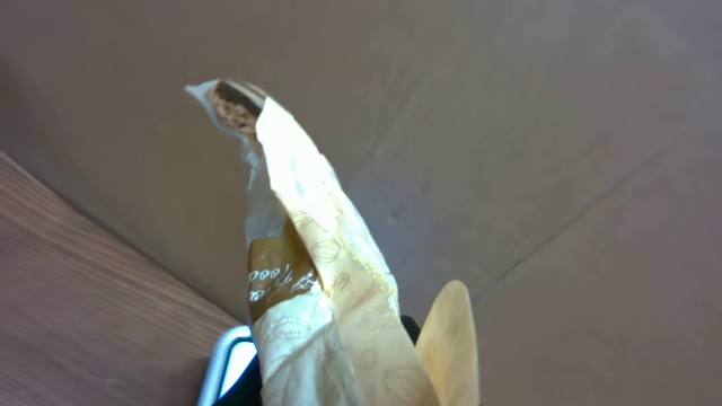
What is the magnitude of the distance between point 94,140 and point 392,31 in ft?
1.051

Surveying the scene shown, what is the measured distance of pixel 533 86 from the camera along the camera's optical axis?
0.220 metres

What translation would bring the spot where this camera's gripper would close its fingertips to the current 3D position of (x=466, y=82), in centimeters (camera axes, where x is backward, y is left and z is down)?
(-13.6, -6.9, -11.0)

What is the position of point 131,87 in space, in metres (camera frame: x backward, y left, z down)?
(-0.321, 0.200, -0.101)

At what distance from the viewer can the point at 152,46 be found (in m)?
0.294

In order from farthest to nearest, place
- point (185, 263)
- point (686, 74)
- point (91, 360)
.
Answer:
point (185, 263)
point (91, 360)
point (686, 74)

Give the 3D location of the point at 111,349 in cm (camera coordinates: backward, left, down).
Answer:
(-32.1, 21.9, 13.1)

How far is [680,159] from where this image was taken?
21.3 cm

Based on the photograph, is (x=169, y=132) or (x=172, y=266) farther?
(x=172, y=266)

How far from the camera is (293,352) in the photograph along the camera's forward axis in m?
0.070

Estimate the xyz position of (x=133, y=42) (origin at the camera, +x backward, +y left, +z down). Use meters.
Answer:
(-0.299, 0.185, -0.131)

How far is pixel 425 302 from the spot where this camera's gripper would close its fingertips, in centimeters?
23.9

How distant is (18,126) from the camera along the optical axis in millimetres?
395

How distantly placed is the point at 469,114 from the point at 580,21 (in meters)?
0.076

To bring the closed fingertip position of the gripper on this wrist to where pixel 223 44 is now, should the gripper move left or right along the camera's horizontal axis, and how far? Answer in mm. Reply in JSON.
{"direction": "left", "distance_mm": 100}

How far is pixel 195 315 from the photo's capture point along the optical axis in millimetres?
380

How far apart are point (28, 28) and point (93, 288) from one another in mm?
245

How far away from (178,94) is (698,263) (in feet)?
1.316

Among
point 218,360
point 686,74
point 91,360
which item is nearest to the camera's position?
point 686,74

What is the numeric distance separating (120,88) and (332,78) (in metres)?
0.207

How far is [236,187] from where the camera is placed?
0.331 meters

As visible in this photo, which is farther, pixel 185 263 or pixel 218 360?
pixel 185 263

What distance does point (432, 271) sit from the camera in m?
0.303

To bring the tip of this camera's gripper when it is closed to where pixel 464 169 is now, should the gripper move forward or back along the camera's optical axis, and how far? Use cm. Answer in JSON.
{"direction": "forward", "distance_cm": 16.1}

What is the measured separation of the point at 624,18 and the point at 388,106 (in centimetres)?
13.8

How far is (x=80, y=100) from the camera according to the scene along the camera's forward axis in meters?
0.347

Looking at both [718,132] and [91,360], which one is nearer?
[718,132]
